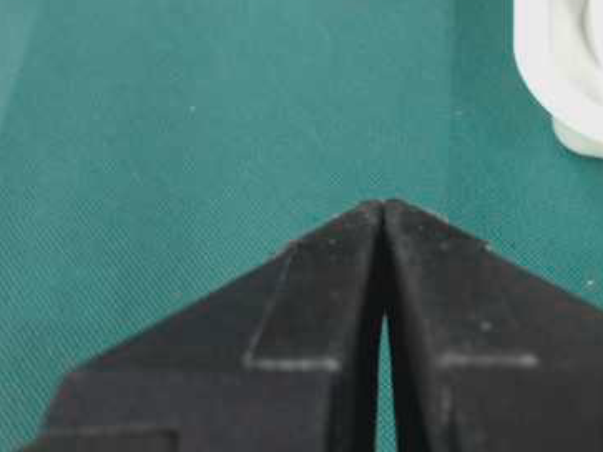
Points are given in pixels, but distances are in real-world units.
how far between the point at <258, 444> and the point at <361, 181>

23.5cm

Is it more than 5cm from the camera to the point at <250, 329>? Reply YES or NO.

YES

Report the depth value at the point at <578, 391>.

8.9cm

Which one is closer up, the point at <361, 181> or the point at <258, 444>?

The point at <258, 444>

